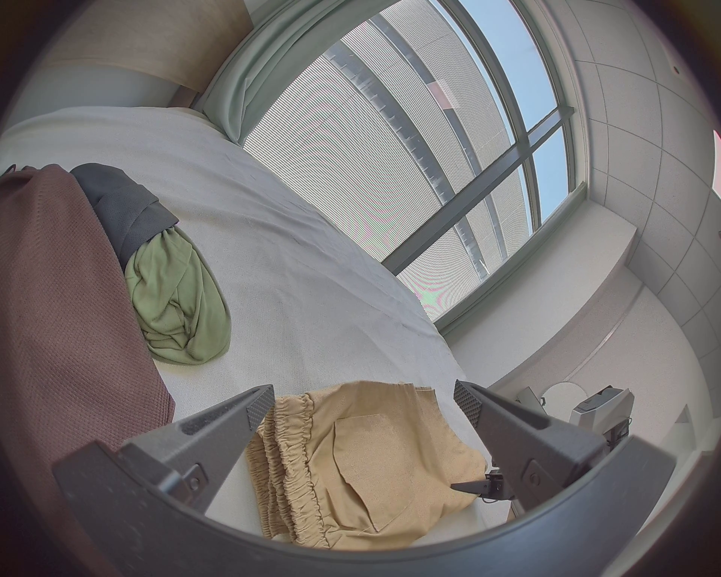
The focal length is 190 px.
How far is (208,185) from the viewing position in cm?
31.0

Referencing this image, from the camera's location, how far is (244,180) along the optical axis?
18.87 inches

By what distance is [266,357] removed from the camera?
0.208 metres

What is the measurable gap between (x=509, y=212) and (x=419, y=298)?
1199 millimetres

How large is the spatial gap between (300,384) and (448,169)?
5.065 ft

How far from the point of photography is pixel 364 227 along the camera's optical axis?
1328 mm

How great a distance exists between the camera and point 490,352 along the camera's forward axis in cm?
167.6

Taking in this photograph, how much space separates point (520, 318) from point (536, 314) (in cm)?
16.9

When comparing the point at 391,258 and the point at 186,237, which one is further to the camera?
the point at 391,258

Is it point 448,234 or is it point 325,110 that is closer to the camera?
point 325,110

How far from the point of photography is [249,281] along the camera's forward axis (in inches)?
10.50

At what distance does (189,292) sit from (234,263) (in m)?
0.131

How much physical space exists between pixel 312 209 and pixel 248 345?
847 millimetres

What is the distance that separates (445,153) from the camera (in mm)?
1100

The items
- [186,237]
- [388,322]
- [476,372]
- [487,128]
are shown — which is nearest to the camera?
[186,237]

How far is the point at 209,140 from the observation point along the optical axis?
1.471 feet

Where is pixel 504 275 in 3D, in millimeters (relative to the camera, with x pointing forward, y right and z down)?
(1729, 1494, -137)

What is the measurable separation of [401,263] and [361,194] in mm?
589

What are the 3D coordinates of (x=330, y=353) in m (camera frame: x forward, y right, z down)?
(0.301, -0.048, 0.103)

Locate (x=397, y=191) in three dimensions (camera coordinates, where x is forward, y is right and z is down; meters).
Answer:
(1.212, 0.251, -0.659)

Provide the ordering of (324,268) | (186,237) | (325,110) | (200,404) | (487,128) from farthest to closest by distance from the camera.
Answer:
(487,128)
(325,110)
(324,268)
(186,237)
(200,404)

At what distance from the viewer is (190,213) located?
229mm

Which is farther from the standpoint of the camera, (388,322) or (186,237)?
(388,322)
